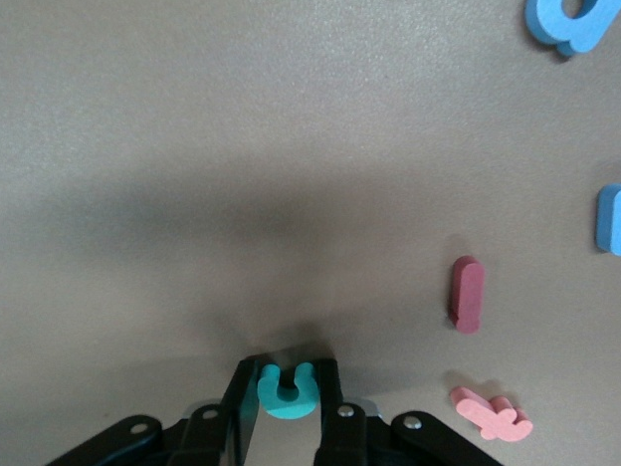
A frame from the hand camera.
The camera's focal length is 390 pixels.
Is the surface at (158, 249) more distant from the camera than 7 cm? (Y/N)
Y

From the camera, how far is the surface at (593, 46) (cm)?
around 11.5 cm

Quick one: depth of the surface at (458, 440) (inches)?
around 4.0 in

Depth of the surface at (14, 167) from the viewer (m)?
around 0.135 m

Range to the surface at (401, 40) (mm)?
around 120 mm

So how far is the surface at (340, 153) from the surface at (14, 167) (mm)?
around 114 mm

